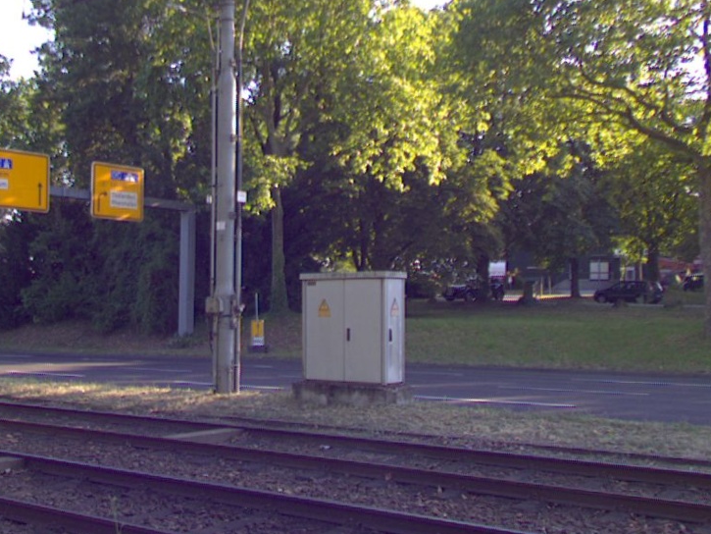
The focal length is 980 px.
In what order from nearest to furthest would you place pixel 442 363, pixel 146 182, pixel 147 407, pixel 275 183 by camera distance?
pixel 147 407
pixel 442 363
pixel 275 183
pixel 146 182

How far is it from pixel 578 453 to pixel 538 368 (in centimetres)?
1885

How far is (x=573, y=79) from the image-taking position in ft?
104

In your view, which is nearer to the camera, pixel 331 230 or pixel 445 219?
pixel 331 230

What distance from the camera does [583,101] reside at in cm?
3262

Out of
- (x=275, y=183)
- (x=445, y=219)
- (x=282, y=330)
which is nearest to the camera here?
(x=275, y=183)

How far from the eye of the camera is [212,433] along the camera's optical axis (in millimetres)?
11585

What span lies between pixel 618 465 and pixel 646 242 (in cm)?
6599

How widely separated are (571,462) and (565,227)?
4783cm

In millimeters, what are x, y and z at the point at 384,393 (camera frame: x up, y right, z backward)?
(-1593, 348, -12851)

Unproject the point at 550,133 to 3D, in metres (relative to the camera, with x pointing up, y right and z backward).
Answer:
(4.79, 7.10, -38.11)

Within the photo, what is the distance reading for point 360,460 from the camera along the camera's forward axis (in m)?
10.5

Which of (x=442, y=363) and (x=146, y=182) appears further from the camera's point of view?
(x=146, y=182)

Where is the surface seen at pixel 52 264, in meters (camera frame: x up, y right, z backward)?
(0.14, -14.94, -46.76)

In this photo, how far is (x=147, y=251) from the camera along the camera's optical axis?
44.3 metres

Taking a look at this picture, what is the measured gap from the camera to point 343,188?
41120 millimetres

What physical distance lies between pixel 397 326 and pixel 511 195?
40.1 metres

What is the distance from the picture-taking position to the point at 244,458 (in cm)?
997

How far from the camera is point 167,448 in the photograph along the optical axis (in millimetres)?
10521

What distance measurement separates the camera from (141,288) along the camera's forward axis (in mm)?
41840

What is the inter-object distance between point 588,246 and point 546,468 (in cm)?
5978

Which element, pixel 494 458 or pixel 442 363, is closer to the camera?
pixel 494 458

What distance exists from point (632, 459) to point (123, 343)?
34.8m
